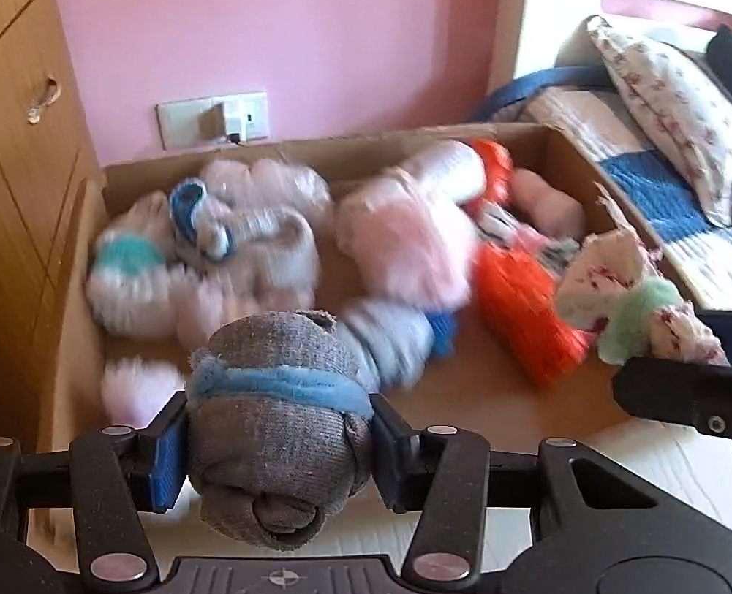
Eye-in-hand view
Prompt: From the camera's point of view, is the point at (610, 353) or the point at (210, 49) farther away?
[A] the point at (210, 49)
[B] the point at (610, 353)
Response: [A] the point at (210, 49)

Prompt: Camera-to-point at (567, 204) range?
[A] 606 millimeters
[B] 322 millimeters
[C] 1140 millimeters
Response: [B] 322 millimeters

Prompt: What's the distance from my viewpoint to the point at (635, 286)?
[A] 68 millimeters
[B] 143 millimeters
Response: [B] 143 millimeters

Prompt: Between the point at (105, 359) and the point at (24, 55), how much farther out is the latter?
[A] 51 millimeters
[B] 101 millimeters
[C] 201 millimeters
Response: [C] 201 millimeters

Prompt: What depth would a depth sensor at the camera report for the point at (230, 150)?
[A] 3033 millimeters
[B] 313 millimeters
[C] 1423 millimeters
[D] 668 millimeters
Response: [B] 313 millimeters

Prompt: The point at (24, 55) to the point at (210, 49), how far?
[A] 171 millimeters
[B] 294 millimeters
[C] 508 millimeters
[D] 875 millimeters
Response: [B] 294 millimeters

